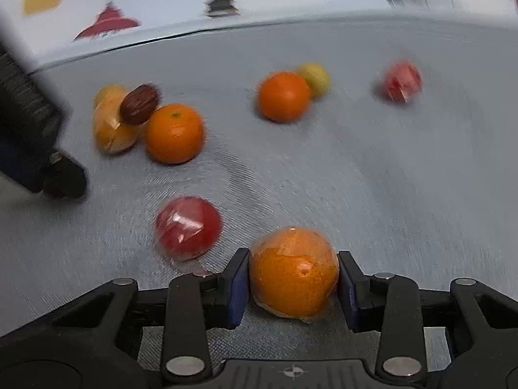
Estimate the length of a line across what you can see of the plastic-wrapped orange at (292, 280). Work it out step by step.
True size: about 3.2 cm
Edge pixels: (289, 317), (298, 227)
Apparent size = sqrt((298 - 289)^2 + (317 - 227)^2) = 90 px
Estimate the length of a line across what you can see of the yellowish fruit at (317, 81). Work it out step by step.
True size: about 2.7 cm
Edge pixels: (306, 63), (325, 93)
Apparent size = sqrt((325 - 306)^2 + (93 - 63)^2) = 36 px
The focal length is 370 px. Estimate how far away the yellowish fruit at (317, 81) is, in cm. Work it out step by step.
Depth = focal length * true size / apparent size = 370 * 2.7 / 36 = 27.8 cm
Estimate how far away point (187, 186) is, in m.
0.201
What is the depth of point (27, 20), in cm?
35.2
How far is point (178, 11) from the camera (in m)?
0.386
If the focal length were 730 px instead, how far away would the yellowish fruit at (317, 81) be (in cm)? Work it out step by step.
Depth = focal length * true size / apparent size = 730 * 2.7 / 36 = 54.8 cm
